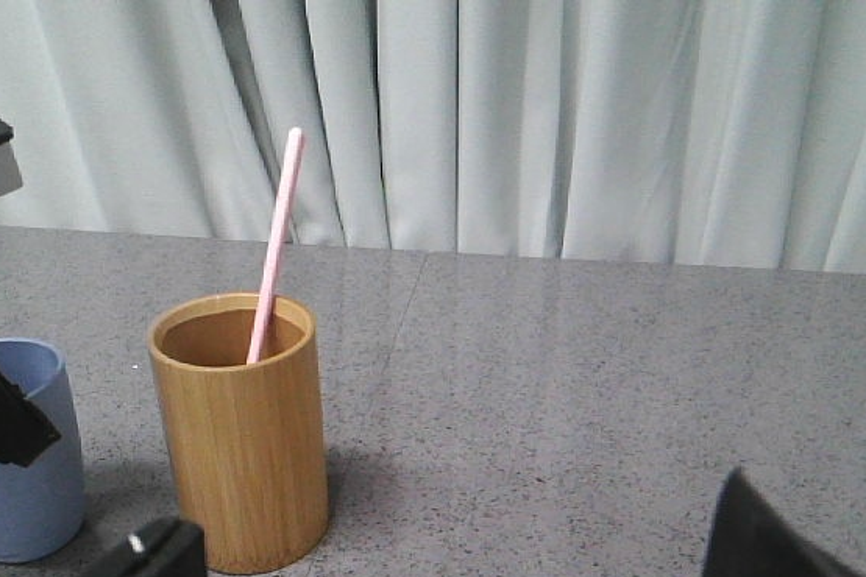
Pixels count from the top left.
Which side edge of the image, right or left, would the blue cup reach if pushed sideways along the longest route out?
right
If you read the photo like a line of Hebrew text, does the tan bamboo holder at (242, 421) come before or after the middle?
after
